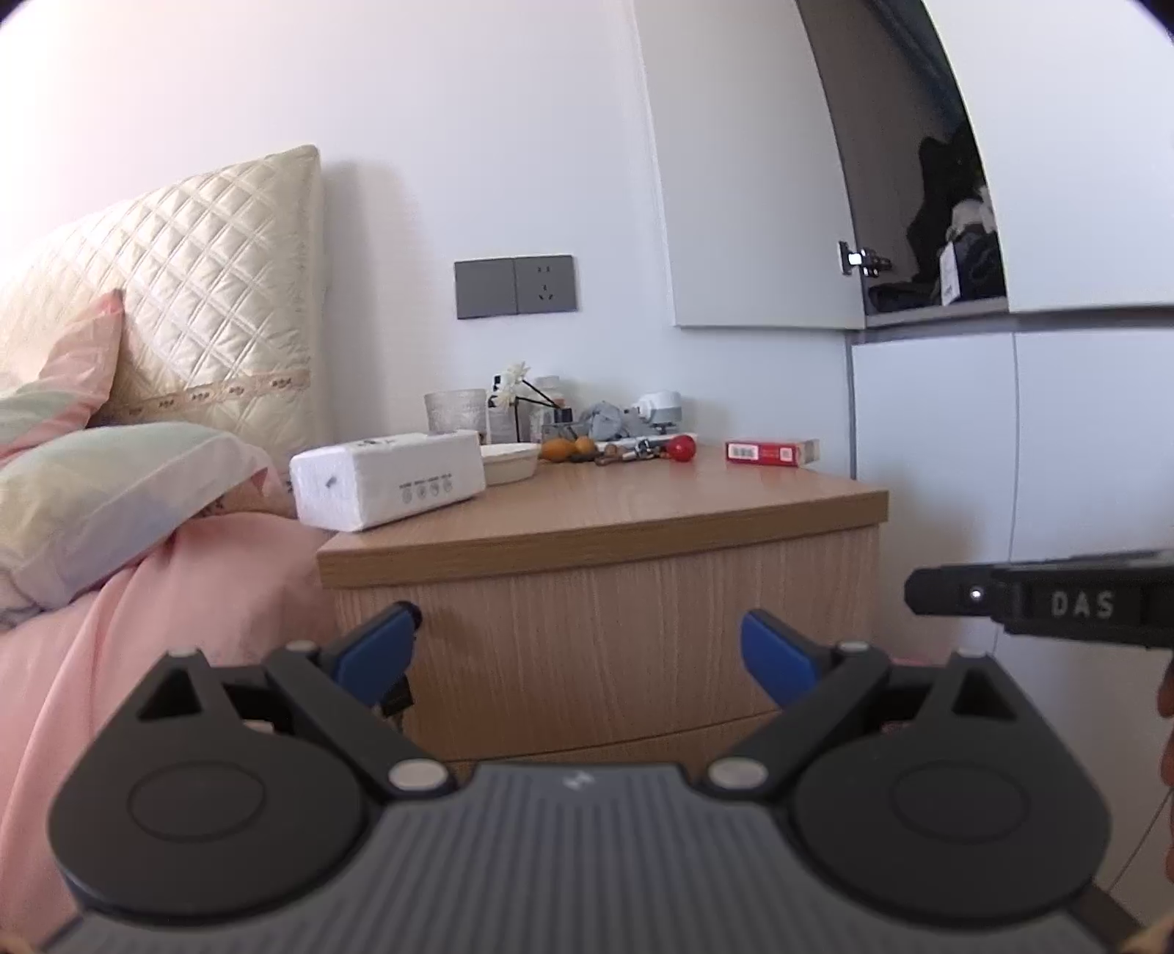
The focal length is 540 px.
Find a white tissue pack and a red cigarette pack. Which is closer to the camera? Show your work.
White tissue pack: at (356, 485), depth ≈ 34.0 cm
Red cigarette pack: at (743, 452), depth ≈ 53.0 cm
Comparison: 34.0 < 53.0
Answer: white tissue pack
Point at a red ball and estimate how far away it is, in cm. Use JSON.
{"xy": [682, 448], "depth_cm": 57.6}
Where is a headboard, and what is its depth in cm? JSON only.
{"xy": [213, 256], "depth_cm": 52.7}
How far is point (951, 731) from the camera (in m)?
0.059
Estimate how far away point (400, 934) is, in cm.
3.4
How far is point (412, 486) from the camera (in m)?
0.384
